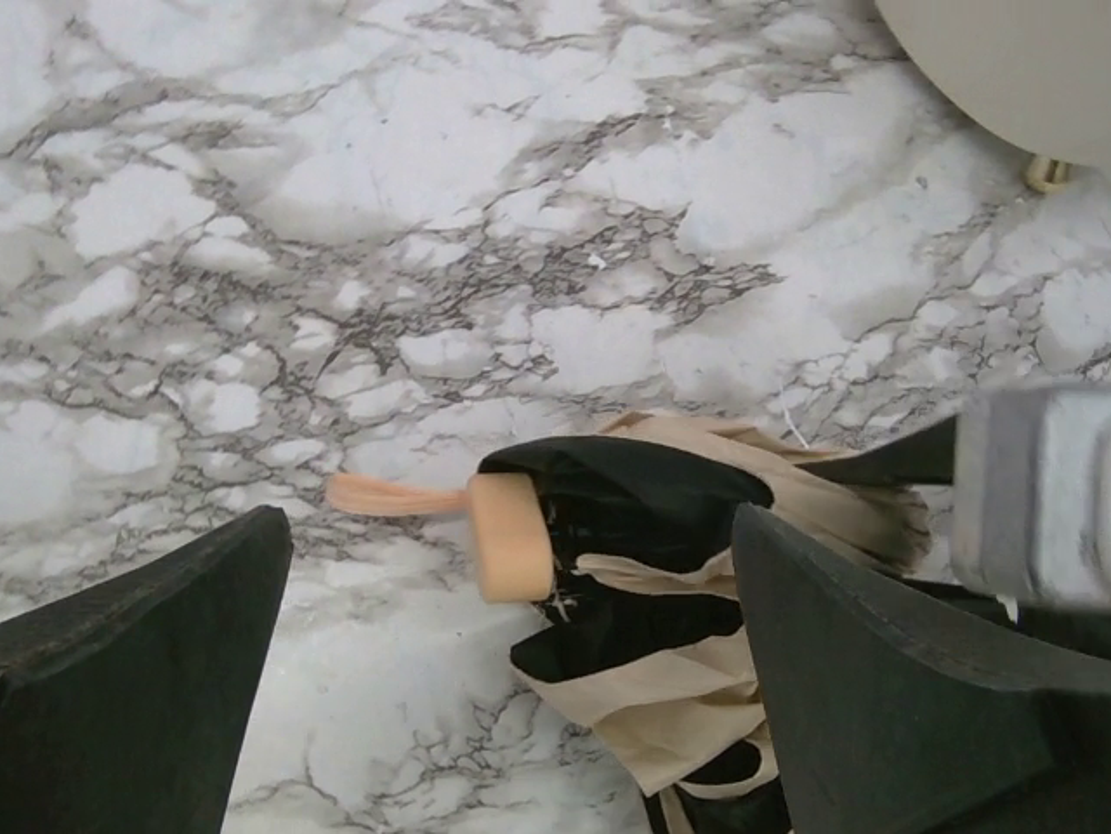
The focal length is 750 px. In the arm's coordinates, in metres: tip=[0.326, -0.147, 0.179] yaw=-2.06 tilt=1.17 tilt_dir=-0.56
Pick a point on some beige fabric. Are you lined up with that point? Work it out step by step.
Beige fabric: pixel (669, 708)
Going straight down, the gripper lands at: (460, 588)
Error right in the image ~ 0.070 m
Error up in the image ~ -0.043 m
Image right, in the arm's axes = (cos(yaw), sin(yaw)) = (cos(-2.06), sin(-2.06)) = (-0.470, -0.883)
Image up, in the arm's axes = (-sin(yaw), cos(yaw)) = (0.883, -0.470)
Move = error right * image right + error up * image up = 0.070 * (-0.470, -0.883) + (-0.043) * (0.883, -0.470) = (-0.071, -0.042) m
New position = tip + move = (0.326, -0.147) + (-0.071, -0.042) = (0.255, -0.189) m
Length of the move = sqrt((-0.071)**2 + (-0.042)**2) = 0.082 m
Lined up (within 0.02 m)? 0.082 >= 0.02, so no
